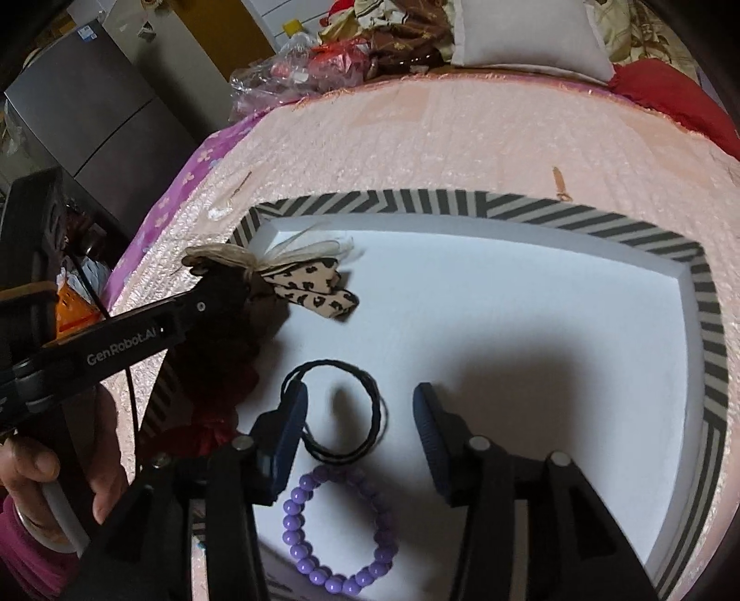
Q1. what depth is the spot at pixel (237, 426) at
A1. That's 6.4 inches.

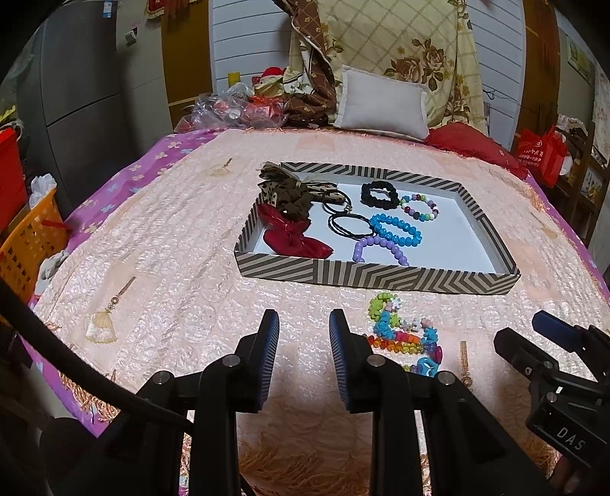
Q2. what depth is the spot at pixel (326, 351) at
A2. That's 7.3 inches.

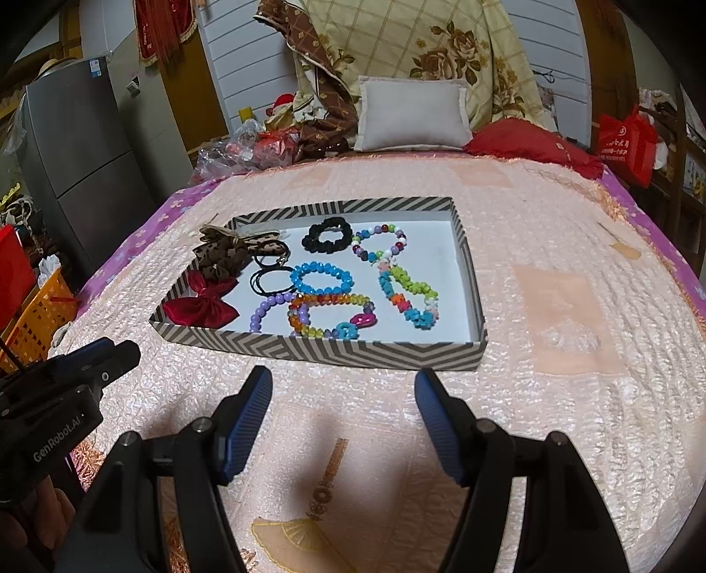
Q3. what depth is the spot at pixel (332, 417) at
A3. That's 7.2 inches.

